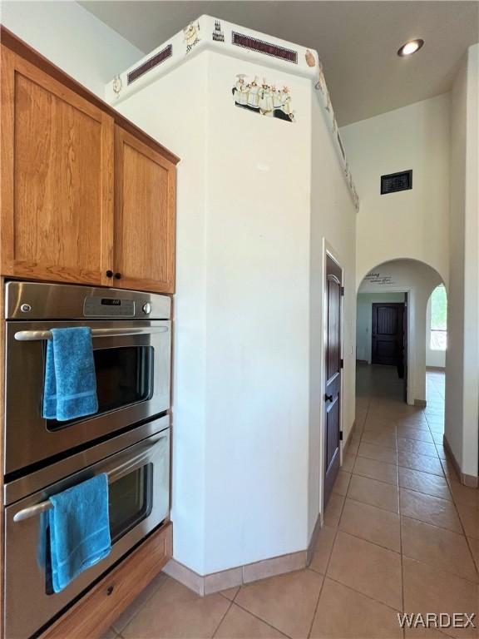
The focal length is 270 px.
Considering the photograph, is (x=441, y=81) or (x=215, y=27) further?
(x=441, y=81)

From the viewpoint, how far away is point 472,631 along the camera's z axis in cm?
136

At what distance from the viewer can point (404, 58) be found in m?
2.71

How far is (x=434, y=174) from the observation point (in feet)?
11.3

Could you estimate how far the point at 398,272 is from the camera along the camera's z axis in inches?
198

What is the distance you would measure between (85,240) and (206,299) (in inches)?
24.0

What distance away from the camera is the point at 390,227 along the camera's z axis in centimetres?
374

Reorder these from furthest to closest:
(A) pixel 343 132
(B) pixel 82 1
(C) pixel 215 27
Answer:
(A) pixel 343 132 > (B) pixel 82 1 > (C) pixel 215 27

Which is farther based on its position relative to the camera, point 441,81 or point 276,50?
point 441,81

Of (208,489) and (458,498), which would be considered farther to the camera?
(458,498)

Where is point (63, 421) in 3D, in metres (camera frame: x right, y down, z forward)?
(-0.67, 0.39, 1.04)

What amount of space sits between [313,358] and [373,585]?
52.5 inches

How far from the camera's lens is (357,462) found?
9.78 feet

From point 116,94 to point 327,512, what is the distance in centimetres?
344

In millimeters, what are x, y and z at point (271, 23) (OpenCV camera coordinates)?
(258, -2381, 2207)

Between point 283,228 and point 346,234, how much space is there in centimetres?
185

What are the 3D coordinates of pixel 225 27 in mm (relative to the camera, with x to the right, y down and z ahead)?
(-73, -1557, 1464)

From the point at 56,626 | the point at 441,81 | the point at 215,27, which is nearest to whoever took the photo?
the point at 56,626

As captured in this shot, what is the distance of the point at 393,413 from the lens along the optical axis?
178 inches

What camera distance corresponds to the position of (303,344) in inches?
65.4

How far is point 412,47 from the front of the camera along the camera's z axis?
2561mm

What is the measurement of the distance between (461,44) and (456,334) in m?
2.75

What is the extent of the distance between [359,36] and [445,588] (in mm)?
4105
